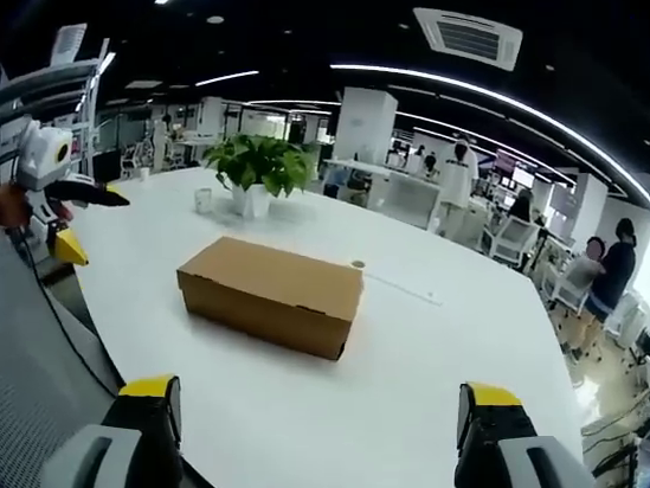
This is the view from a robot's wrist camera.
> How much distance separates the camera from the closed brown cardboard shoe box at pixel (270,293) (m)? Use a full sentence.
The closed brown cardboard shoe box at pixel (270,293) has a depth from the camera of 0.356 metres.
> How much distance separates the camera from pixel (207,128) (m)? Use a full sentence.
Pixel (207,128) has a depth from the camera of 5.539 metres.
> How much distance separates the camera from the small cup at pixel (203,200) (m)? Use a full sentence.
The small cup at pixel (203,200) has a depth from the camera of 0.852 metres.
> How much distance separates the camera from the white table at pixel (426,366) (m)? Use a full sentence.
The white table at pixel (426,366) has a depth from the camera of 0.378 metres.
